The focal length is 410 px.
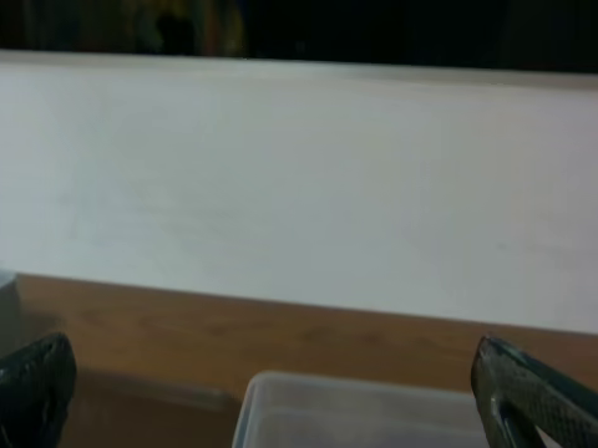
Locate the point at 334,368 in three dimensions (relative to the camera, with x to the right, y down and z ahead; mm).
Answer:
(43, 181, 508)

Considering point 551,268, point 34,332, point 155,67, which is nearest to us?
point 34,332

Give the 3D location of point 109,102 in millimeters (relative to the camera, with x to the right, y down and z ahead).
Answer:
(-287, -183, 587)

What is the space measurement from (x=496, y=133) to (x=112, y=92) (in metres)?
0.555

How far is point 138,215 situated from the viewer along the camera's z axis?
2.076 ft

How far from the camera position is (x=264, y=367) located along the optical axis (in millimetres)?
497

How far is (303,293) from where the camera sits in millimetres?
654

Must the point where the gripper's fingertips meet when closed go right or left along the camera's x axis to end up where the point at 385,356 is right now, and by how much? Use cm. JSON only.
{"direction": "right", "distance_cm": 12.0}

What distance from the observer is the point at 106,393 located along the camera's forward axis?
1.384ft

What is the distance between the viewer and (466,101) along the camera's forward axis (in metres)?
0.567

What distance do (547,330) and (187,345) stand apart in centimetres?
54.2

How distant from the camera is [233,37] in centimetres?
59.3

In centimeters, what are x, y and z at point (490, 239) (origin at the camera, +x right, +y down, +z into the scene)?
(28.0, 2.3, 61.6)

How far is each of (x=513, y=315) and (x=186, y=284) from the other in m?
0.520

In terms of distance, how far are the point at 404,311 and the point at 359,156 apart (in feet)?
0.846

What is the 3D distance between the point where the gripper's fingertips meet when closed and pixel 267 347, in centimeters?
46.3

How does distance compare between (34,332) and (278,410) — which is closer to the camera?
(278,410)

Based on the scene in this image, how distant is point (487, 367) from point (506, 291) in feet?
2.013

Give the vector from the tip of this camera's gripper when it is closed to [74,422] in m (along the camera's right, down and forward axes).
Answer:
(-0.215, 0.163, 0.287)

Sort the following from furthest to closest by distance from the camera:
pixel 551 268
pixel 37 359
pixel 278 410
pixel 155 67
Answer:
pixel 551 268, pixel 155 67, pixel 278 410, pixel 37 359

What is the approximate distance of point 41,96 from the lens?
589 millimetres

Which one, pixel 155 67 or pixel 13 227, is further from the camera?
pixel 13 227

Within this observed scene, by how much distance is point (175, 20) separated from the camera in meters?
0.591

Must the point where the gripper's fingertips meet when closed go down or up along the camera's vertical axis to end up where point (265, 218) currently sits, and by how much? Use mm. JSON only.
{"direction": "up", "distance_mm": 43}

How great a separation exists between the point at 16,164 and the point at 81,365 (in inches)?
14.39

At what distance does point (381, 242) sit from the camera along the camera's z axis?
62.5cm

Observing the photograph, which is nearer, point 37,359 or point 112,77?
point 37,359
